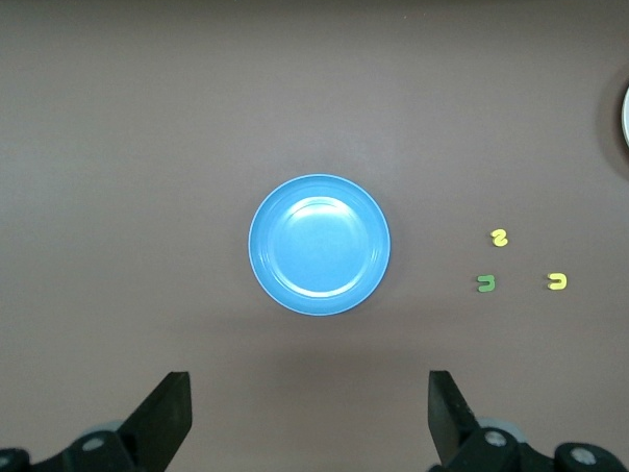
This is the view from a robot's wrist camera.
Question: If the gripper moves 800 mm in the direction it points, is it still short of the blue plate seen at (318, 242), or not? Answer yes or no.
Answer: No.

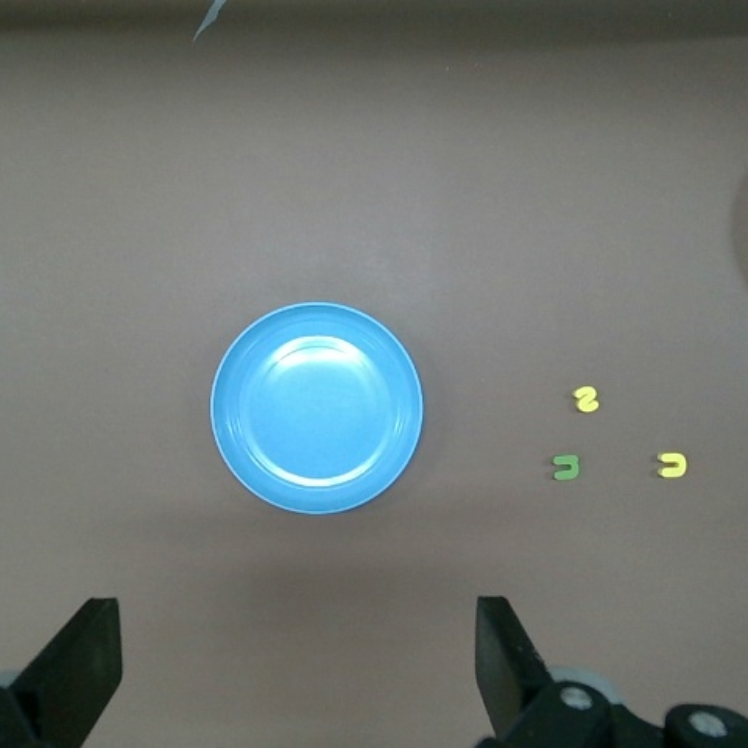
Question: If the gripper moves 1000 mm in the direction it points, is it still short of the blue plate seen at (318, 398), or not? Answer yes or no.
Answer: No.

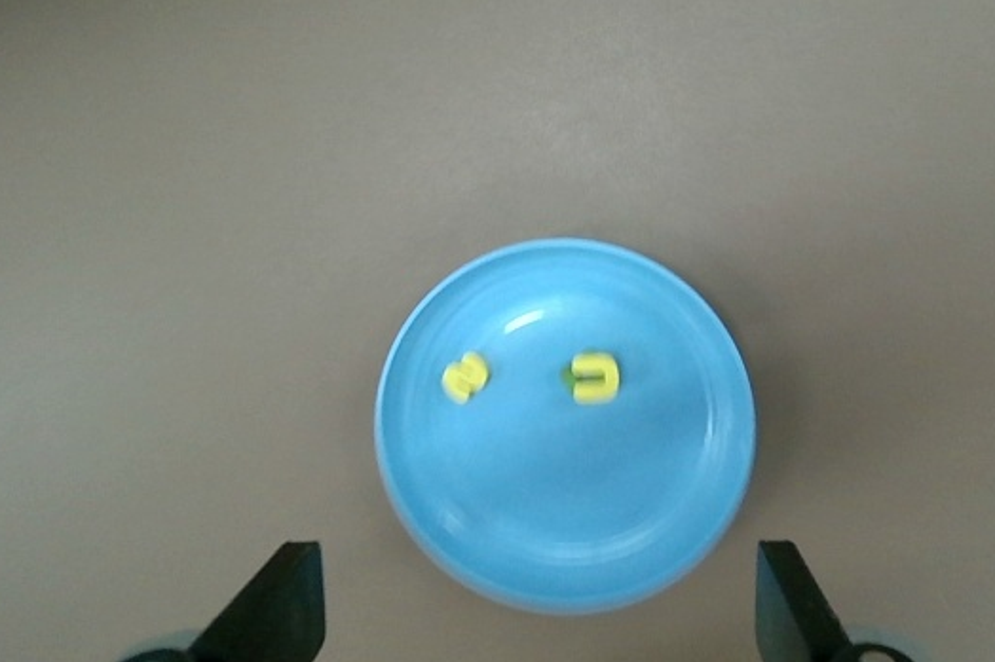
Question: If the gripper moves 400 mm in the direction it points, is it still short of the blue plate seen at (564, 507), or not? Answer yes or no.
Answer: No.

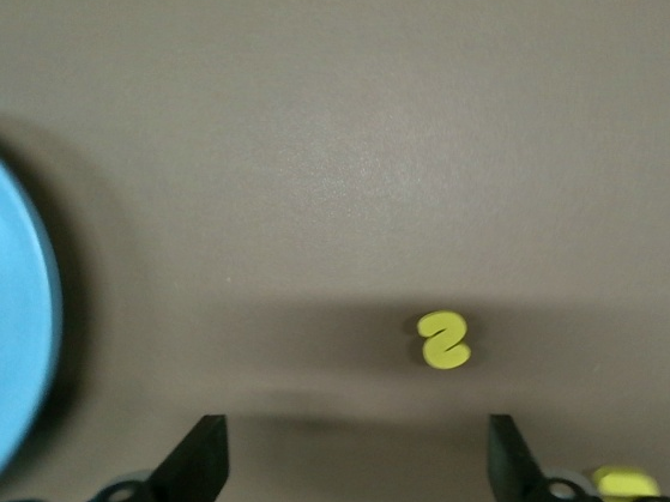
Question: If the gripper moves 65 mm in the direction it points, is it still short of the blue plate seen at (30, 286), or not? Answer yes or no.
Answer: No.

